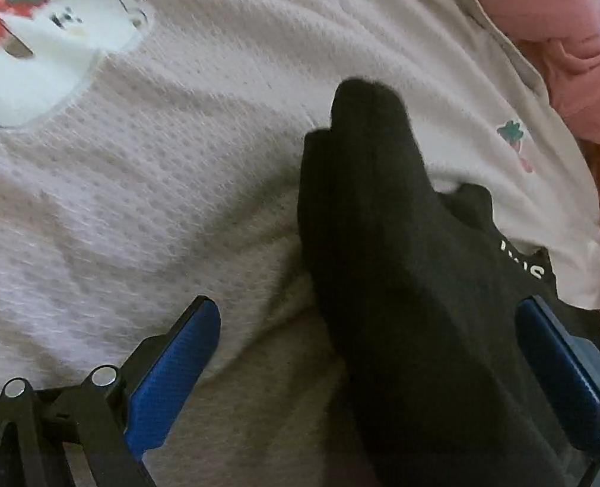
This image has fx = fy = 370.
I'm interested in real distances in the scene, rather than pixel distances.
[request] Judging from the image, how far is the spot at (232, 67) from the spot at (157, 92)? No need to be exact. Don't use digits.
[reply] thirty-nine millimetres
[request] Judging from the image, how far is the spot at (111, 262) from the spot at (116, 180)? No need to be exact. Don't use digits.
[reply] twenty-six millimetres
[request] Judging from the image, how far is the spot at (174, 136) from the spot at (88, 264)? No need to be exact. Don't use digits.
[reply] fifty-five millimetres
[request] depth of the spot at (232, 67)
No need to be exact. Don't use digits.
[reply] one hundred forty-four millimetres
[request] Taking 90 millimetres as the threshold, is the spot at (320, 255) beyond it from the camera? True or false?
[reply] true
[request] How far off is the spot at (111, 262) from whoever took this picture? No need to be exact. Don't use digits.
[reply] one hundred one millimetres
